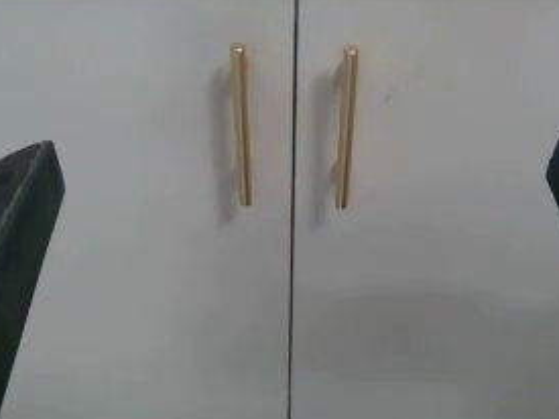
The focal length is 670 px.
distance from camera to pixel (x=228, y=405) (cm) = 81.0
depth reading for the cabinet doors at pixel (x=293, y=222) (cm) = 60.6
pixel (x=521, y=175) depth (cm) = 56.4
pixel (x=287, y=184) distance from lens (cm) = 57.6
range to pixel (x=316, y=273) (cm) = 65.1
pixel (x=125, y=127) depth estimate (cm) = 53.7
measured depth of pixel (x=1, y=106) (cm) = 52.7
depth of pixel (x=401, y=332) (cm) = 70.9
